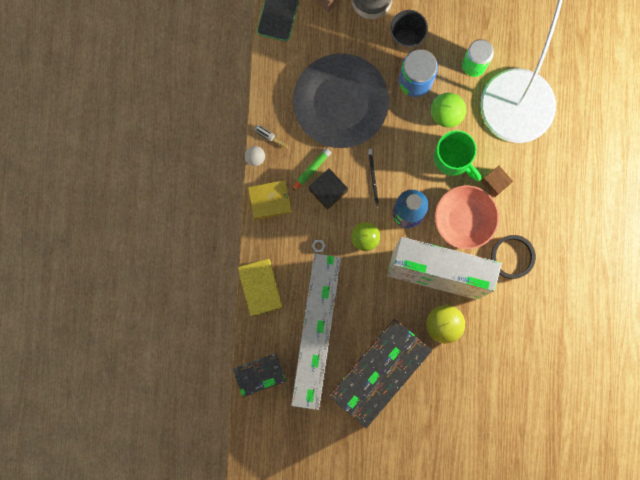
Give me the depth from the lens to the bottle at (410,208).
2.80 meters.

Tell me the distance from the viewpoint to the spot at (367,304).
2.97 meters.

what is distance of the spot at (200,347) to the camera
3.75 meters.

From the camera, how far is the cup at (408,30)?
3.03 meters.

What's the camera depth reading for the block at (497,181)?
2.94 meters.

